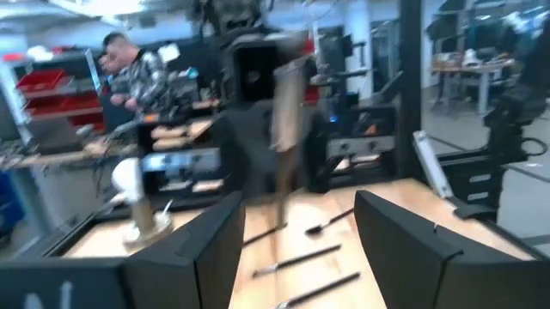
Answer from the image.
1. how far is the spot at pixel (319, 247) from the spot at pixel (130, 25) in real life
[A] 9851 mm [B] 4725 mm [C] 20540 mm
B
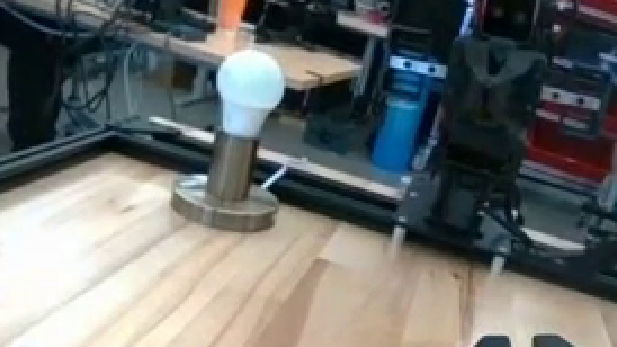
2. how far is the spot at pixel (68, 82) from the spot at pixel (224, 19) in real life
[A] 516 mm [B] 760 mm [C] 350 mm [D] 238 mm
A
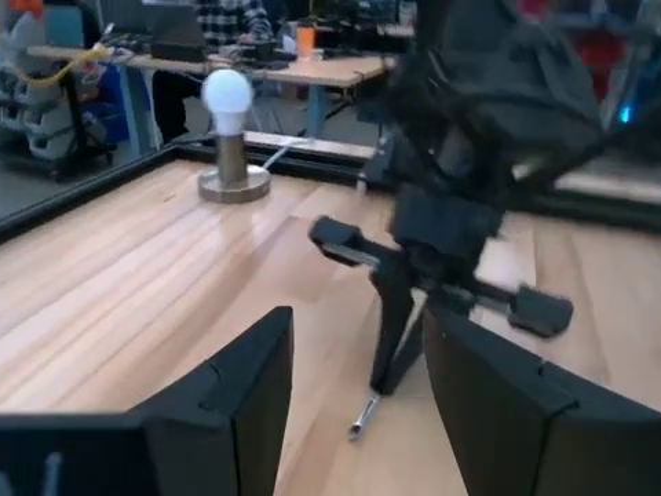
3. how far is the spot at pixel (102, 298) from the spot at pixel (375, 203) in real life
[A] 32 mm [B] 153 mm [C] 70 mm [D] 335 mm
D
